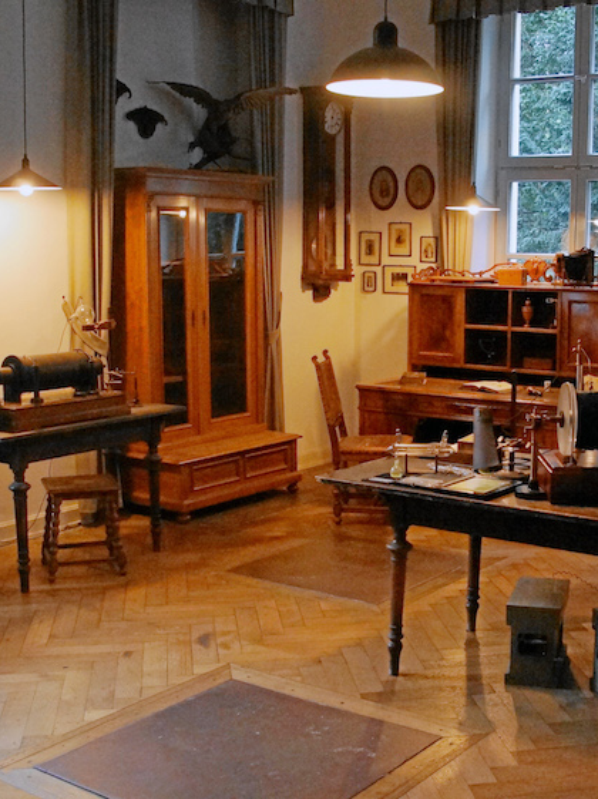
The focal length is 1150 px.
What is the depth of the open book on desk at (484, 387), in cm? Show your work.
Edge pixels: (462, 385), (511, 387)
Physical span ≈ 31.2 cm
Span in the image = √((511 - 462)² + (387 - 385)²) = 49 px
Depth = focal length · physical span / span in the image = 1150 · 31.2 / 49 = 732.2 cm
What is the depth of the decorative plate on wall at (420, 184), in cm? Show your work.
Edge pixels: (420, 164), (420, 210)
Physical span ≈ 32.7 cm
Span in the image = 210 - 164 = 46 px
Depth = focal length · physical span / span in the image = 1150 · 32.7 / 46 = 817.5 cm
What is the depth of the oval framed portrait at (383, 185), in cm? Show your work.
Edge pixels: (383, 166), (383, 210)
Physical span ≈ 32.2 cm
Span in the image = 210 - 166 = 44 px
Depth = focal length · physical span / span in the image = 1150 · 32.2 / 44 = 841.6 cm
